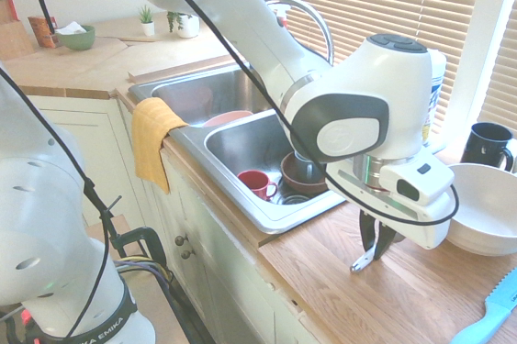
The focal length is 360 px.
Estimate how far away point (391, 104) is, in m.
0.389
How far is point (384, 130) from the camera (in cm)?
39.2
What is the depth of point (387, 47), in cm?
36.8
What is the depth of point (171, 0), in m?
0.291
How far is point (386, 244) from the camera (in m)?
0.558
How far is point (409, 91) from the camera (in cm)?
38.3
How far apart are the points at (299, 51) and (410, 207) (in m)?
0.243
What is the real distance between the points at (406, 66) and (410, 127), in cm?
7.2
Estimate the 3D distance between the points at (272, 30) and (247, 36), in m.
0.030
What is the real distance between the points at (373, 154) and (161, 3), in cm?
27.5
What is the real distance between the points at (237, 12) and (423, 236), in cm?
35.0
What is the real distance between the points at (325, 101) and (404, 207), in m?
0.197
